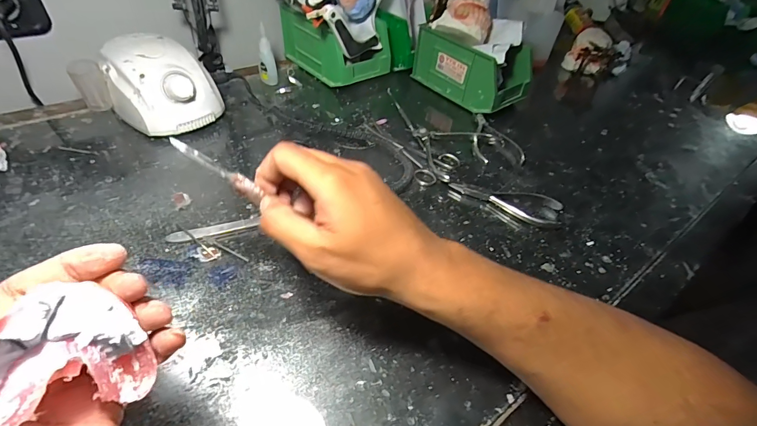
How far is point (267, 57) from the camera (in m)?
0.535
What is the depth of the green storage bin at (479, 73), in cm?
58.5
